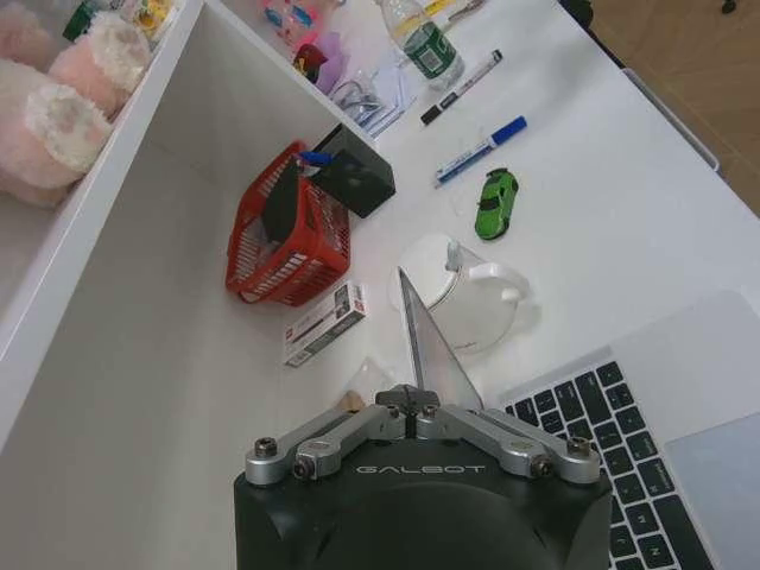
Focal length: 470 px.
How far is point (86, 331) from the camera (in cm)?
52.0
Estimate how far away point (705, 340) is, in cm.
32.2
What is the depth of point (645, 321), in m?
0.364
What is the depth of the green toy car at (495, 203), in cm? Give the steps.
Actual size: about 3.5 cm
Edge pixels: (480, 200), (511, 208)
Size in pixels = sqrt((511 - 480)^2 + (208 - 200)^2) = 32 px
Distance from the camera = focal length * actual size / size in pixels = 470 * 3.5 / 32 = 51.4 cm
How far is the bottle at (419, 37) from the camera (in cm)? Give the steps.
Actual size: about 5.7 cm
Edge pixels: (403, 50), (435, 25)
Size in pixels = sqrt((435 - 403)^2 + (50 - 25)^2) = 41 px
Distance from the camera = focal length * actual size / size in pixels = 470 * 5.7 / 41 = 65.3 cm
